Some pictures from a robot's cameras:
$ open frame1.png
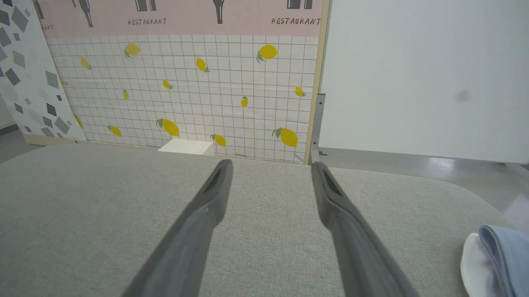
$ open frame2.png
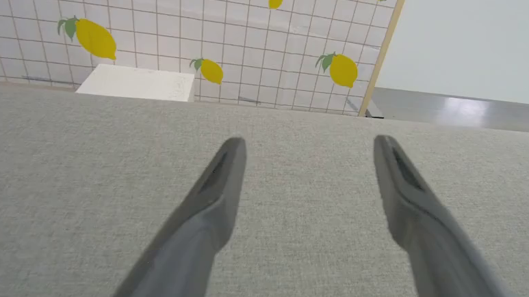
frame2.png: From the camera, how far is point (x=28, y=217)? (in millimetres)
212 mm.
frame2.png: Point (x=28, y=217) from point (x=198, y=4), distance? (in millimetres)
639 mm.
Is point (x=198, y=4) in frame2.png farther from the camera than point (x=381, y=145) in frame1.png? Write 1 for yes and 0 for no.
0
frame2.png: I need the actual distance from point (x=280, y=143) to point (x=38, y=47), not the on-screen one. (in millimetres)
748 mm.
